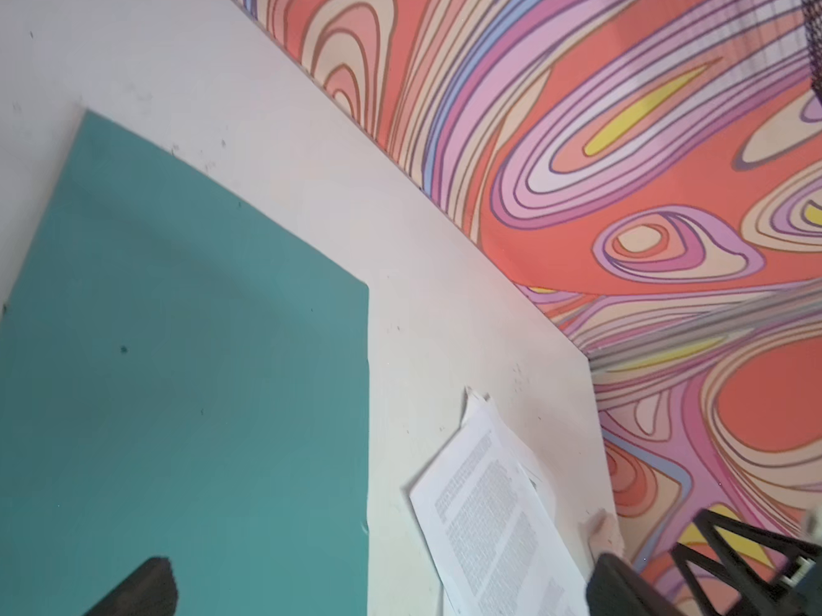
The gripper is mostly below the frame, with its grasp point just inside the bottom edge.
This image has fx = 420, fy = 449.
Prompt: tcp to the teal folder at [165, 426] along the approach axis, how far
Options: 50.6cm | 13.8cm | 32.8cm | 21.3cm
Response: 13.8cm

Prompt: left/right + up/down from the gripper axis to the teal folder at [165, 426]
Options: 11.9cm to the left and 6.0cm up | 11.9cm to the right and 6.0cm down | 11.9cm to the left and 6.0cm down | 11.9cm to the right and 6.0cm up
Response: 11.9cm to the left and 6.0cm down

